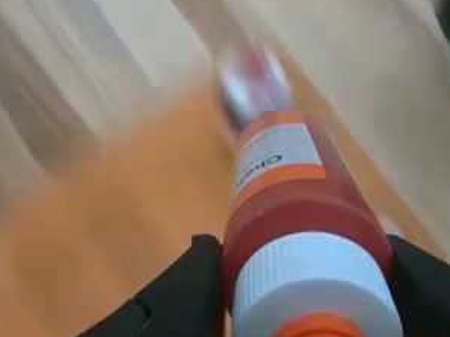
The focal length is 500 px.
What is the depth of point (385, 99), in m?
0.322
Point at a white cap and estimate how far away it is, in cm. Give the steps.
Pixel: (310, 274)
Edges: (233, 322), (394, 305)
Span in the image = sqrt((394 - 233)**2 + (322 - 305)**2) = 162 px
Actual span ~ 2.5 cm
Depth = focal length * actual span / span in the image = 500 * 2.5 / 162 = 7.7 cm
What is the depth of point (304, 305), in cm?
7.6
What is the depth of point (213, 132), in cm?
31.5
